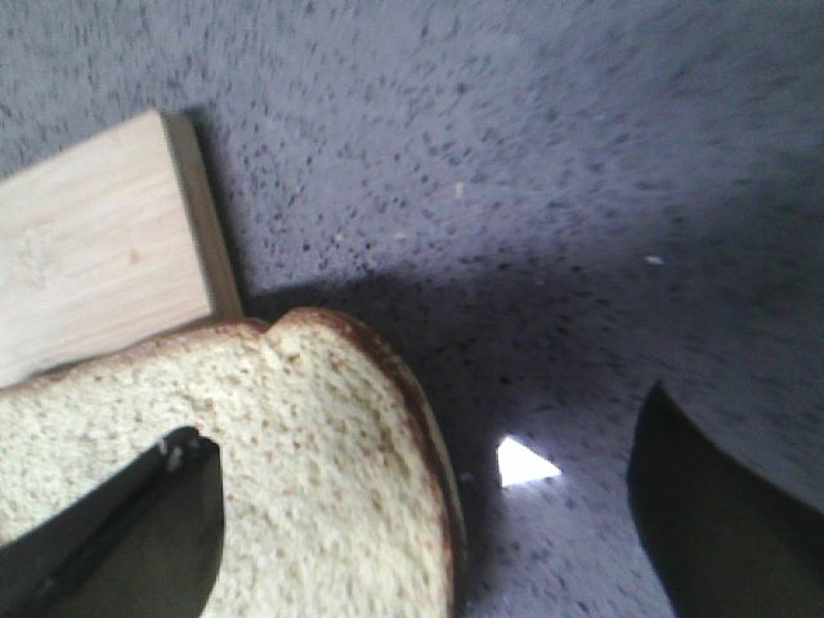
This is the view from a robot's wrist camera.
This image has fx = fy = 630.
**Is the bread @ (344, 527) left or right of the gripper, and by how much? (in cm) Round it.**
Left: 2 cm

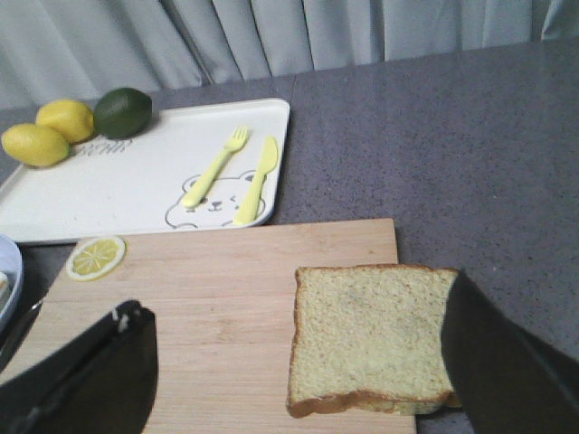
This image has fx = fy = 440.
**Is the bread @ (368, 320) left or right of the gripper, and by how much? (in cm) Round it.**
Right: 6 cm

